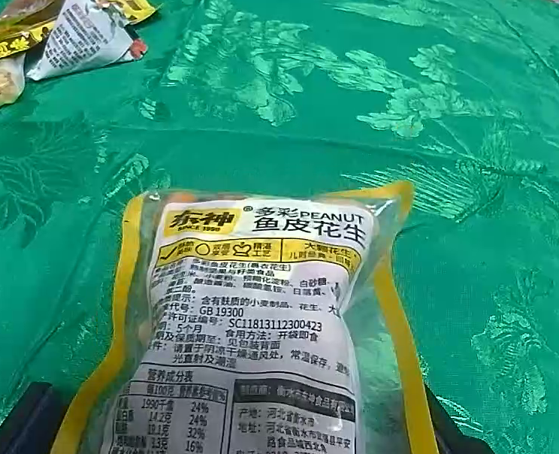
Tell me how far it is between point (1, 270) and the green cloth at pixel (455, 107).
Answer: Roughly 8.7 in.
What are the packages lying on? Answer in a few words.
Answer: A shiny green patterned cloth
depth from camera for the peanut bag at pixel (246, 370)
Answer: Roughly 3.7 in.
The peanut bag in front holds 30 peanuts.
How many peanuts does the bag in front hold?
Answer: The bag in front holds 30 peanuts.
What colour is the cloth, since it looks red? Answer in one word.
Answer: Green
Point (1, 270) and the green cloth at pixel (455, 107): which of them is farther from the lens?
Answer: The green cloth at pixel (455, 107).
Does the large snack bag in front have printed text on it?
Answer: Yes, it does.
